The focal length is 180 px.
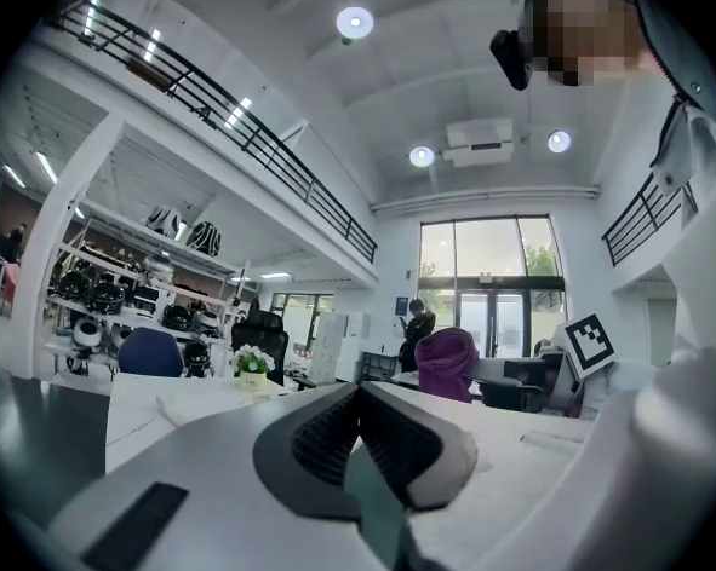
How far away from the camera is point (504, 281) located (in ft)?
11.680

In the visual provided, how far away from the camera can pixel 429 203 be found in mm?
4434

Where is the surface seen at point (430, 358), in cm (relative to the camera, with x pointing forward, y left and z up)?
(21.1, -9.1, -9.2)

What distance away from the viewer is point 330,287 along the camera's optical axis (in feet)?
17.555

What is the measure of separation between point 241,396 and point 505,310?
471.1 cm

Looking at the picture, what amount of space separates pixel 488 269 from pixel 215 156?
5326 millimetres

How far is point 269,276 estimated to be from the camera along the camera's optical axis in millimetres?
4566

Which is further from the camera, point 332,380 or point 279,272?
point 279,272

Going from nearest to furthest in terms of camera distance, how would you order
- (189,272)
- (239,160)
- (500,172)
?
(239,160) < (500,172) < (189,272)

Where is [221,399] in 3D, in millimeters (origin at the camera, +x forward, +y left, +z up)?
(502, 494, -411)

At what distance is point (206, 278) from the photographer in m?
4.751

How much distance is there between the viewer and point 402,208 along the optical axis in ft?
15.604

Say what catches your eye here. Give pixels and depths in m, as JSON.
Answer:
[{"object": "cloth", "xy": [446, 364], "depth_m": 0.195}, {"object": "potted plant", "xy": [253, 364], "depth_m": 0.670}]

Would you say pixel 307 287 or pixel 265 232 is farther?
pixel 307 287

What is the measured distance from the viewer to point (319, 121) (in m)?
3.033

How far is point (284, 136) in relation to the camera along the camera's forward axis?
136.19 inches

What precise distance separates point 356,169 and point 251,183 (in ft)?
10.343

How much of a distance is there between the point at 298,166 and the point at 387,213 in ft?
9.732
